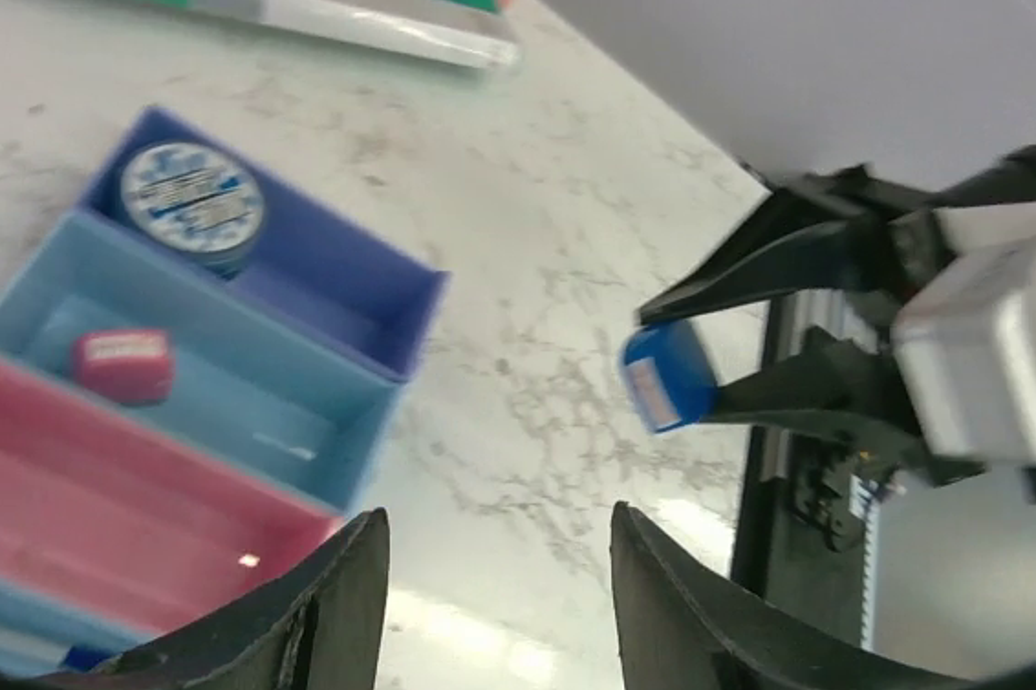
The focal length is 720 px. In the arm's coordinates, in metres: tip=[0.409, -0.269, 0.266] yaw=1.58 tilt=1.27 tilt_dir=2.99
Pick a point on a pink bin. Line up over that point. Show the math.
Pink bin: at (41, 491)
Spot straight below the gripper: (268, 626)
Error right in the picture ≈ -0.111 m
Error up in the picture ≈ 0.055 m
Picture right, in the arm's axes = (cos(yaw), sin(yaw)) = (cos(1.58), sin(1.58)) = (-0.009, 1.000)
Picture up, in the arm's axes = (-sin(yaw), cos(yaw)) = (-1.000, -0.009)
Move = error right · picture right + error up · picture up = -0.111 · (-0.009, 1.000) + 0.055 · (-1.000, -0.009) = (-0.054, -0.111) m
Goal = tip + move = (0.409, -0.269) + (-0.054, -0.111) = (0.355, -0.380) m
Length of the move = √((-0.054)² + (-0.111)²) = 0.123 m
Lined up before moving (within 0.02 m)? 0.123 ≥ 0.02, so no
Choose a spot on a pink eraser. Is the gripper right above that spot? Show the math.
Pink eraser: at (121, 363)
Spot straight below the gripper: (268, 626)
Error right in the picture ≈ -0.086 m
Error up in the picture ≈ 0.104 m
Picture right, in the arm's axes = (cos(yaw), sin(yaw)) = (cos(1.58), sin(1.58)) = (-0.009, 1.000)
Picture up, in the arm's axes = (-sin(yaw), cos(yaw)) = (-1.000, -0.009)
Move = error right · picture right + error up · picture up = -0.086 · (-0.009, 1.000) + 0.104 · (-1.000, -0.009) = (-0.103, -0.087) m
Goal = tip + move = (0.409, -0.269) + (-0.103, -0.087) = (0.306, -0.356) m
Length of the move = √((-0.103)² + (-0.087)²) = 0.135 m
Lined up (within 0.02 m)? 0.135 ≥ 0.02, so no
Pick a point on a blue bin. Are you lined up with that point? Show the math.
Blue bin: at (268, 399)
Spot straight below the gripper: (268, 626)
Error right in the picture ≈ -0.014 m
Error up in the picture ≈ 0.121 m
Picture right, in the arm's axes = (cos(yaw), sin(yaw)) = (cos(1.58), sin(1.58)) = (-0.009, 1.000)
Picture up, in the arm's axes = (-sin(yaw), cos(yaw)) = (-1.000, -0.009)
Move = error right · picture right + error up · picture up = -0.014 · (-0.009, 1.000) + 0.121 · (-1.000, -0.009) = (-0.121, -0.015) m
Goal = tip + move = (0.409, -0.269) + (-0.121, -0.015) = (0.288, -0.284) m
Length of the move = √((-0.121)² + (-0.015)²) = 0.122 m
Lined up (within 0.02 m)? 0.122 ≥ 0.02, so no
